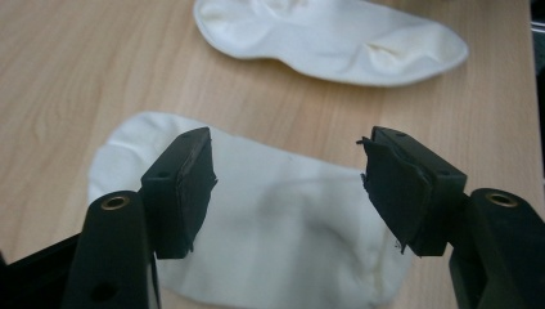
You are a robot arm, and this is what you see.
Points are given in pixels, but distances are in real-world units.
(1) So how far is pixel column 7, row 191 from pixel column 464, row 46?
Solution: about 286 millimeters
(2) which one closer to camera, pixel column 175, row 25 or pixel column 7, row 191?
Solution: pixel column 7, row 191
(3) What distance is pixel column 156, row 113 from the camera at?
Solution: about 170 millimeters
